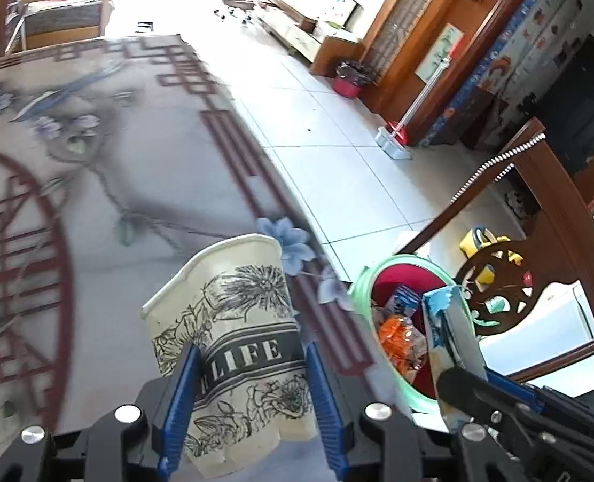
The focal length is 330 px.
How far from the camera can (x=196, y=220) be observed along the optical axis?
297mm

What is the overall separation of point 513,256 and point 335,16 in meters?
2.778

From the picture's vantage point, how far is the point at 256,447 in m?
0.093

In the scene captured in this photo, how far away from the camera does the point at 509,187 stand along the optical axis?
2.831 meters

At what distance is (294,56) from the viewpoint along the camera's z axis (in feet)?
8.296

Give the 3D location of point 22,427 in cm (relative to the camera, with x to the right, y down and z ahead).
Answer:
(-18.8, 12.8, 14.0)

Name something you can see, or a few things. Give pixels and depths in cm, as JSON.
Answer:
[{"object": "crumpled paper cup", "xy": [233, 339], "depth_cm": 10.6}]

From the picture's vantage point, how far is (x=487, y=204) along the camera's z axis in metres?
2.424

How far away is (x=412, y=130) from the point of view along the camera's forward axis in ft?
6.951

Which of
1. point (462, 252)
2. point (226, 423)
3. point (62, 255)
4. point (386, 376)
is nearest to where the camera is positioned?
point (226, 423)

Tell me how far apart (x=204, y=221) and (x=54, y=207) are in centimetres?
14.8

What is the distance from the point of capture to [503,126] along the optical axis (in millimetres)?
2830

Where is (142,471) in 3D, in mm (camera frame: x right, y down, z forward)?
(-33, 51, 53)

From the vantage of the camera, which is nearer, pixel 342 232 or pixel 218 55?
pixel 342 232

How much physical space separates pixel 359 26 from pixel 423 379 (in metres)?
2.735

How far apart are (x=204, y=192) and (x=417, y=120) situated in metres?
2.104

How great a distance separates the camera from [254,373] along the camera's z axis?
3.97 inches

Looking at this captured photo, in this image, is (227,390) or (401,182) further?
(401,182)
